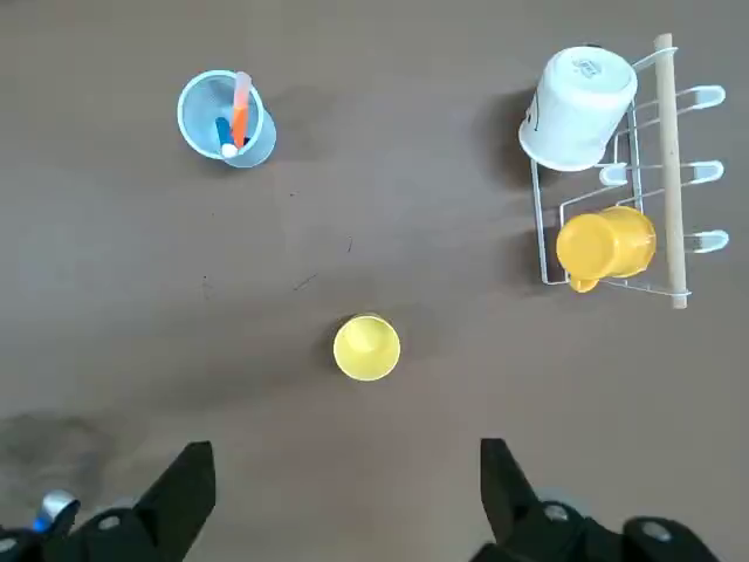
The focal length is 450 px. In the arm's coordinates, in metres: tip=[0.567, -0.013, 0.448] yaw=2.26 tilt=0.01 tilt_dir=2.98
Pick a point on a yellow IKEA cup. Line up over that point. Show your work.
Yellow IKEA cup: at (366, 348)
Going straight down, the gripper lands at: (367, 288)
Gap right in the image ≈ -0.002 m
Gap up in the image ≈ -0.071 m
Image right, in the arm's axes = (cos(yaw), sin(yaw)) = (cos(2.26), sin(2.26)) = (-0.636, 0.772)
Image up, in the arm's axes = (-sin(yaw), cos(yaw)) = (-0.772, -0.636)
Move = gap right * image right + gap up * image up = -0.002 * (-0.636, 0.772) + (-0.071) * (-0.772, -0.636) = (0.056, 0.044) m
Goal = tip + move = (0.567, -0.013) + (0.056, 0.044) = (0.623, 0.031) m
Length of the move = sqrt(0.056^2 + 0.044^2) = 0.071 m
Lined up before the move (within 0.02 m)? 0.071 >= 0.02, so no
